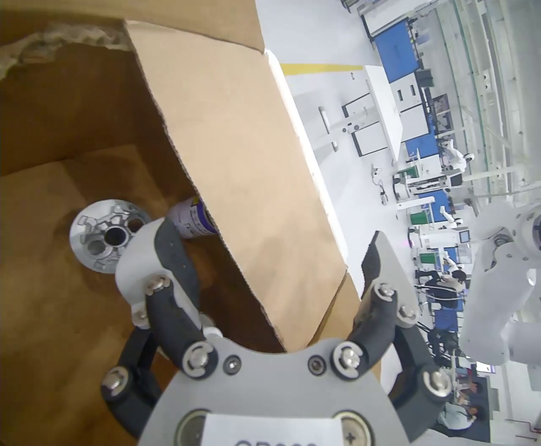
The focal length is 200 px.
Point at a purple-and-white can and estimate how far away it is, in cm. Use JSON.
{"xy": [192, 219], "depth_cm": 19.3}
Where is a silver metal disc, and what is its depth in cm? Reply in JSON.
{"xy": [102, 236], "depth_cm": 14.8}
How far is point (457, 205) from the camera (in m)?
4.894
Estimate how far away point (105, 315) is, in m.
0.182
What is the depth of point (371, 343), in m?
0.064
